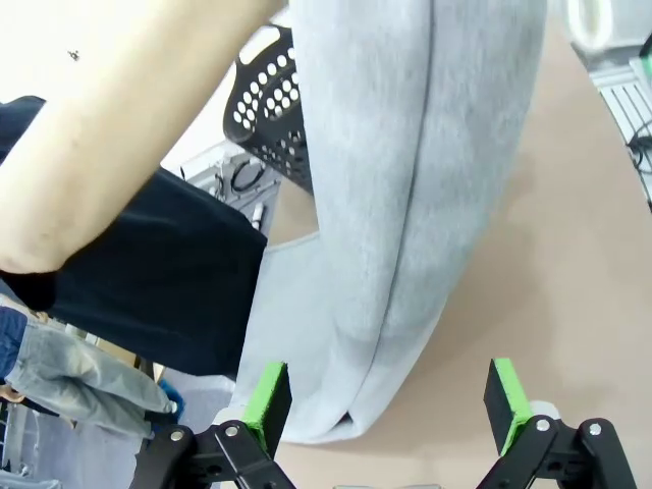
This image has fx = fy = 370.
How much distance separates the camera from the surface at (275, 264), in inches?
23.6 in
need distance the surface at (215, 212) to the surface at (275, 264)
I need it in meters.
0.137 m
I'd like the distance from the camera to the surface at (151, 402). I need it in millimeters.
1738 mm
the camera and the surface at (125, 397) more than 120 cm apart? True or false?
True
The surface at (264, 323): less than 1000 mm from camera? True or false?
True
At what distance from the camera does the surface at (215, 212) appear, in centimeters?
60.5 cm
